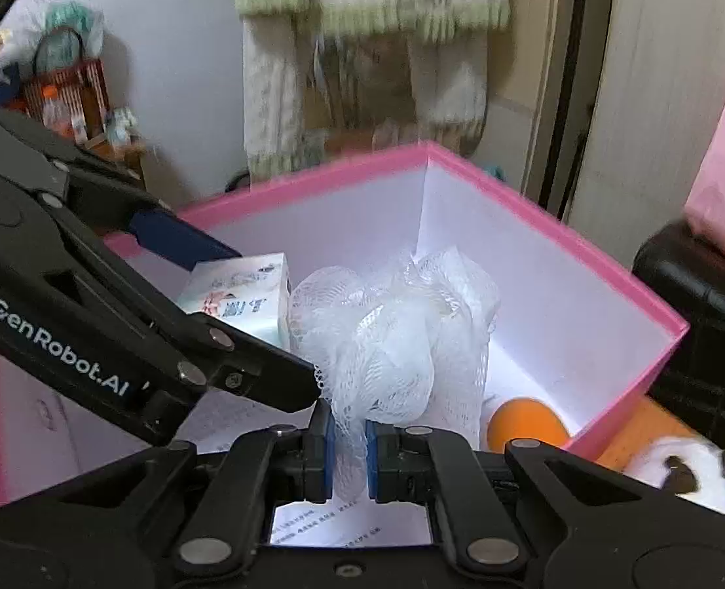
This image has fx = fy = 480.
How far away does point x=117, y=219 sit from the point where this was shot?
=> 17.7 cm, roughly.
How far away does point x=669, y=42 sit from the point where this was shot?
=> 62.2 cm, roughly.
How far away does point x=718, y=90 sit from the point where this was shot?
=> 59.6 cm, roughly.
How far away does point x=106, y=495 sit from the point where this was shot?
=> 7.1 cm, roughly.
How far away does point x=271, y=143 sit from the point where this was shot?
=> 88.6 cm, roughly.
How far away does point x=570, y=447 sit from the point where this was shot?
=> 15.4 cm, roughly.
